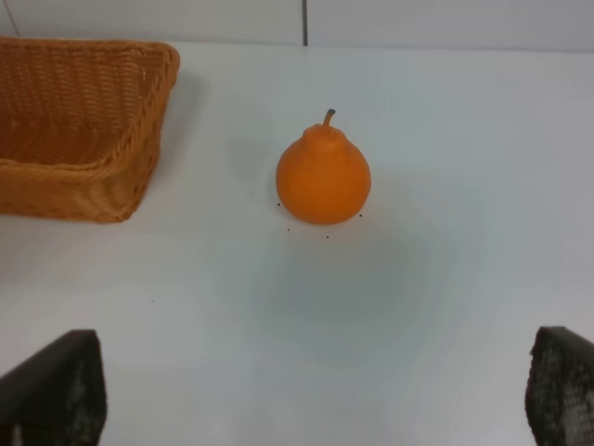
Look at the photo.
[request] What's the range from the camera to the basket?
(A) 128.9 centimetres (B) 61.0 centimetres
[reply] (B) 61.0 centimetres
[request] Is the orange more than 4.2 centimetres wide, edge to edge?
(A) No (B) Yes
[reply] (B) Yes
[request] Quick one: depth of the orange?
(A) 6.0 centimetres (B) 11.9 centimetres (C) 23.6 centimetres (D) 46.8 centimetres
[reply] (D) 46.8 centimetres
